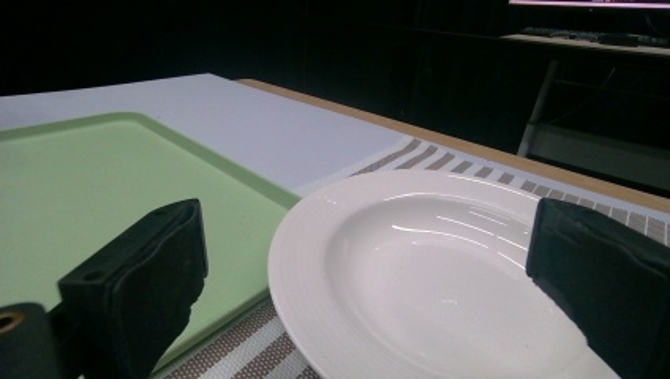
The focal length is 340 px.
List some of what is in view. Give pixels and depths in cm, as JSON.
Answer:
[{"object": "plate", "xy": [443, 269], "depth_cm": 22.2}]

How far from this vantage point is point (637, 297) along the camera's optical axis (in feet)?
0.209

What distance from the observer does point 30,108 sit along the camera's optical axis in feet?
1.519

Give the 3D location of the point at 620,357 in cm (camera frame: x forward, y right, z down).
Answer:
(6.7, 5.6, 3.3)

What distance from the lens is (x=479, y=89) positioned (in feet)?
5.486

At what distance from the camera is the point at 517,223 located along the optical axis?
0.233 metres

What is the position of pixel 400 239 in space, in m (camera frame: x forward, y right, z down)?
(0.246, 0.047, 0.036)

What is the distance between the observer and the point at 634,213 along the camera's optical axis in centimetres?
31.4

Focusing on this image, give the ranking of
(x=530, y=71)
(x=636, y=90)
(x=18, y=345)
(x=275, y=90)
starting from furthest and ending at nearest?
1. (x=530, y=71)
2. (x=636, y=90)
3. (x=275, y=90)
4. (x=18, y=345)

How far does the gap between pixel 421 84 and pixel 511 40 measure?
690 millimetres

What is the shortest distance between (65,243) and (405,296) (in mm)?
226

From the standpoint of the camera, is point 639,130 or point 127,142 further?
point 639,130

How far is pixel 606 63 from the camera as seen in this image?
0.889 metres

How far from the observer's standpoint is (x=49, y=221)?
0.249 m

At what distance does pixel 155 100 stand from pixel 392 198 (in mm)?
449

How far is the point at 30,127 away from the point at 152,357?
45.3 cm

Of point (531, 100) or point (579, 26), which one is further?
point (531, 100)

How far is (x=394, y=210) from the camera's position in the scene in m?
0.258
